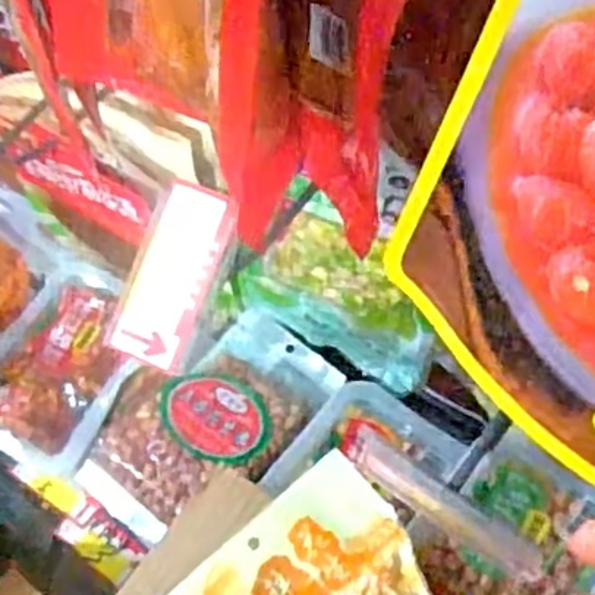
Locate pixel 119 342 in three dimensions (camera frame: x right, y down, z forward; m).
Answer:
(-0.087, 0.022, 0.421)

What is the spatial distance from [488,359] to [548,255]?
40mm

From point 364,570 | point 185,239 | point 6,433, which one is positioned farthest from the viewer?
point 6,433

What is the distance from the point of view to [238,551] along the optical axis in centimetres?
52.9

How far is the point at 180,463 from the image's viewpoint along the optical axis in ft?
2.113

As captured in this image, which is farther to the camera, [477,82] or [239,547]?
[239,547]

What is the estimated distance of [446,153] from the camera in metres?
0.259

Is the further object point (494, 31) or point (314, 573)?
point (314, 573)

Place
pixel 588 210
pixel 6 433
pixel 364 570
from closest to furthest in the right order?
pixel 588 210
pixel 364 570
pixel 6 433

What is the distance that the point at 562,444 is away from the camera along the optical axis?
0.841 feet

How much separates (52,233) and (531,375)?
60.1cm

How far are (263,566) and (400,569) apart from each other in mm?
83

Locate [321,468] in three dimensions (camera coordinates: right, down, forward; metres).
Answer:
(0.015, 0.107, 0.545)

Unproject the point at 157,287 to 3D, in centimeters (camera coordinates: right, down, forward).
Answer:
(-6.8, -0.4, 41.8)

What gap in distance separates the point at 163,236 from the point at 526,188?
220mm

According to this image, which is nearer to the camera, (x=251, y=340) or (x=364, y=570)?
(x=364, y=570)

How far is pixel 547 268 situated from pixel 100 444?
19.42 inches

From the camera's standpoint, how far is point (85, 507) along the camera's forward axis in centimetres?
70.3

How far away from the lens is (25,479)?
72.8 cm

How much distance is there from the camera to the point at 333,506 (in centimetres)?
53.6

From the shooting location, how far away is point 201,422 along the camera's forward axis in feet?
2.196

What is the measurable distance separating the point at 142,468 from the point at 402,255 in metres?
0.417

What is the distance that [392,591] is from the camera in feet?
1.666
